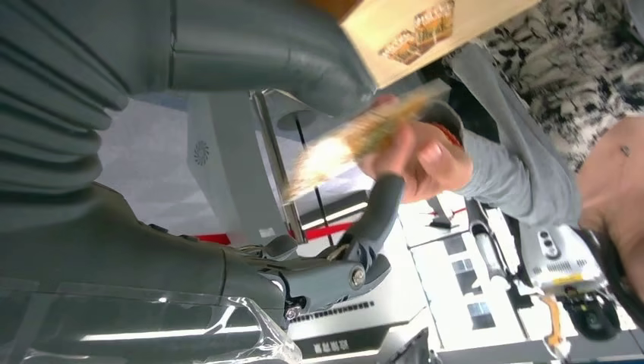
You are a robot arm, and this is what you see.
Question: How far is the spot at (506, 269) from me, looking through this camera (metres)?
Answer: 1.82

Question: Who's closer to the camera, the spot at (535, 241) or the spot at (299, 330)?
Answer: spot at (535, 241)

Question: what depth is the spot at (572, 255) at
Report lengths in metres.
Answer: 1.51

